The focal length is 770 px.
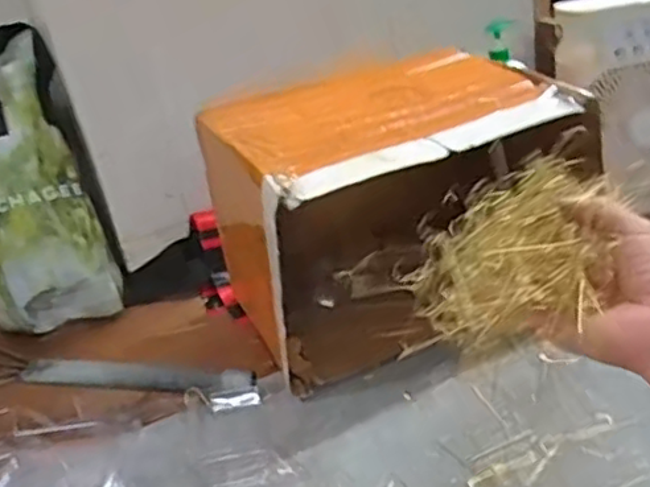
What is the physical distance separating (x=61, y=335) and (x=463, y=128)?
0.500 metres

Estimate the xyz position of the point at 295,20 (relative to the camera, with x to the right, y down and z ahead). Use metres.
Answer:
(-0.038, -0.300, 1.054)

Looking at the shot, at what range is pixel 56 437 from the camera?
668 millimetres

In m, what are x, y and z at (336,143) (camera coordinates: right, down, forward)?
(0.011, -0.090, 0.700)

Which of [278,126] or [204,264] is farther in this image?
[204,264]

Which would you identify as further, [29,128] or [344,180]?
[29,128]

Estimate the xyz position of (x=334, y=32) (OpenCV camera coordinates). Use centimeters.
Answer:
(1.6, -29.8, 110.2)

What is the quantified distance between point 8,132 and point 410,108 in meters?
0.424

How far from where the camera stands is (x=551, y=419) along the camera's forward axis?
592 mm

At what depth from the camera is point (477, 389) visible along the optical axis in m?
0.639

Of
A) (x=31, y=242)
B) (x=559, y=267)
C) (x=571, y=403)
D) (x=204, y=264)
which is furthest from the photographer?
(x=204, y=264)

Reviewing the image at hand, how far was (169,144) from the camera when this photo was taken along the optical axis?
0.931 meters

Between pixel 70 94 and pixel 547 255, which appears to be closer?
pixel 547 255

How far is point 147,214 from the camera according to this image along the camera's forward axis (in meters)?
0.944

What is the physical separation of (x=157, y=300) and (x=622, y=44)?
603 mm

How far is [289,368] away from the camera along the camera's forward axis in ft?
2.299

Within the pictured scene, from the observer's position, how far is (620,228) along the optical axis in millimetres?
437

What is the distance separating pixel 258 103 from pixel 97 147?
0.733 feet

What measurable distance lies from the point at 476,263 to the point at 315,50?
2.267ft

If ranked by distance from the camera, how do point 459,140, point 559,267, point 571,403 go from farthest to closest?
point 459,140 > point 571,403 > point 559,267

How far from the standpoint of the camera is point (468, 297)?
1.531ft

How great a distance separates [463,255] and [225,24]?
60.6 cm

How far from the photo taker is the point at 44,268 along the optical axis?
844 mm
